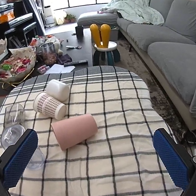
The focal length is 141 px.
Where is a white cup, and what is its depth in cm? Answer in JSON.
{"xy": [58, 90], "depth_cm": 45.4}
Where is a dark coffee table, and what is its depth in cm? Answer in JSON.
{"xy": [79, 43], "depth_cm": 123.4}
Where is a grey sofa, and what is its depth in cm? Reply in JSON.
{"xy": [195, 43], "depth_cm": 116.0}
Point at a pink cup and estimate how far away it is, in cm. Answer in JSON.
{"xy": [74, 131], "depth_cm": 31.7}
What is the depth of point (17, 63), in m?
0.80
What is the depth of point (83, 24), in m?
2.36
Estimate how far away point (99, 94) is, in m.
0.50
